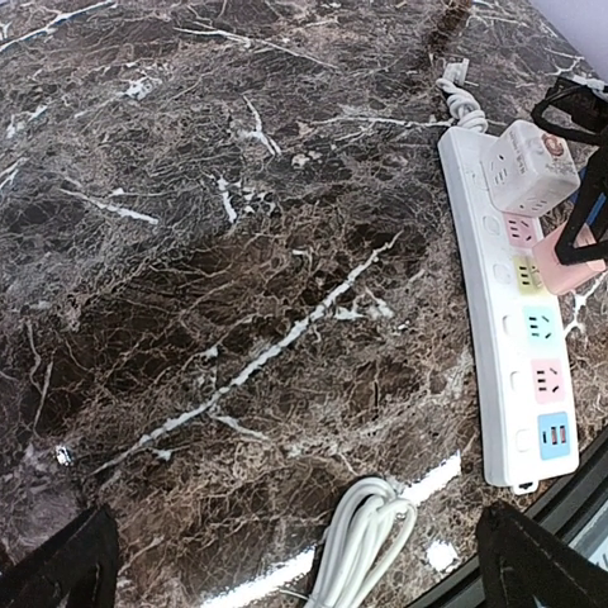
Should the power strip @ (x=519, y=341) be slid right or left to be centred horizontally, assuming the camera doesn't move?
left
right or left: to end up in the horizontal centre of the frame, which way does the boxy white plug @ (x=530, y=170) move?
left
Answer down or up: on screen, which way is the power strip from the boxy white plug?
down
